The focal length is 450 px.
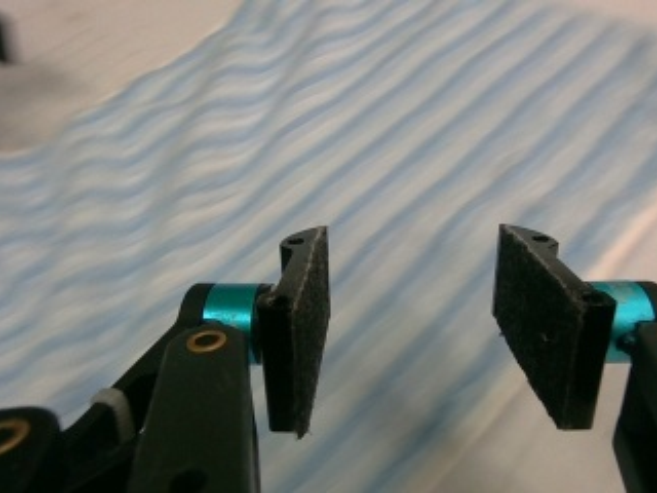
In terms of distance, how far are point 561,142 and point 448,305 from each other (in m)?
0.089

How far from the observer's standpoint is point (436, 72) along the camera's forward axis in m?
0.217

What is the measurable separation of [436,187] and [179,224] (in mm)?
107

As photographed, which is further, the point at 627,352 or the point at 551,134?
the point at 551,134

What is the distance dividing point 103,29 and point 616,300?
1.141 ft

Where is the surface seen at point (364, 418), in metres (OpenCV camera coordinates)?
(0.011, 0.051, 0.131)

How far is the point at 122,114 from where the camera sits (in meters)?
0.246

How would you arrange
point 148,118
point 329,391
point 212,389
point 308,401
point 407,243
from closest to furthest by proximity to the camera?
point 212,389 < point 308,401 < point 329,391 < point 407,243 < point 148,118

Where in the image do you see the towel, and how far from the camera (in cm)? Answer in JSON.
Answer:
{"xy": [343, 134], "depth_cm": 20.4}

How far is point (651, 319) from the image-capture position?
6.8 centimetres

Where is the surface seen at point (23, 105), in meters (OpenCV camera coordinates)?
(-0.174, -0.081, 0.270)

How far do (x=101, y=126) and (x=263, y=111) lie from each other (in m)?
0.089

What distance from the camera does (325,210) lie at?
0.590ft

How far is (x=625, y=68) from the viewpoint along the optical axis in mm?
194

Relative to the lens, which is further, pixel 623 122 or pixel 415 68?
pixel 415 68

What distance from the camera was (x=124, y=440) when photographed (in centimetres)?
6.6

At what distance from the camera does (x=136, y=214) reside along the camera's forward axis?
0.655ft

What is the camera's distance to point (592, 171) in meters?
0.164
